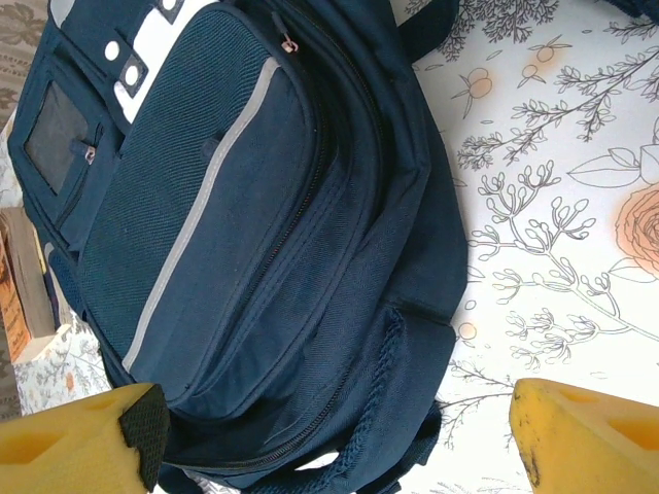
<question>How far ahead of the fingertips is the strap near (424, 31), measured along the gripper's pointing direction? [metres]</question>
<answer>0.171</answer>
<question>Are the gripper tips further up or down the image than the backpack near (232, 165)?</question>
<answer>down</answer>
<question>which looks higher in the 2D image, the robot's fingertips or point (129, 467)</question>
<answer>the robot's fingertips</answer>
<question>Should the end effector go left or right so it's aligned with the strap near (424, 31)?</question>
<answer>right</answer>
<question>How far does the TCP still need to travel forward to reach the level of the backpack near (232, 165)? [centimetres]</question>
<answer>13.6</answer>
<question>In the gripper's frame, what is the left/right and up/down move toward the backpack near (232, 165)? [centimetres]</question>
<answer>left: 5.2; up: 2.2</answer>
